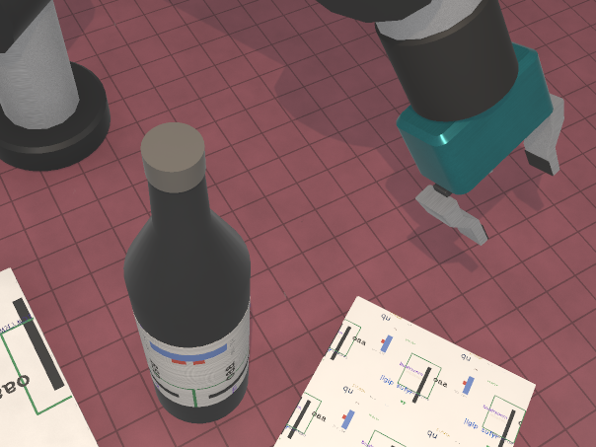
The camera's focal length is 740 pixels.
In this photo, of the bottle at (188,283) and the spot at pixel (503,207), the one closer to the camera is the bottle at (188,283).
Ranking the spot at pixel (155,171) and the spot at pixel (329,357) by depth, the farther comes out as the spot at pixel (329,357).
The additional distance from the camera to the spot at pixel (541,174), beyond the spot at pixel (6,363), is 16 centimetres.
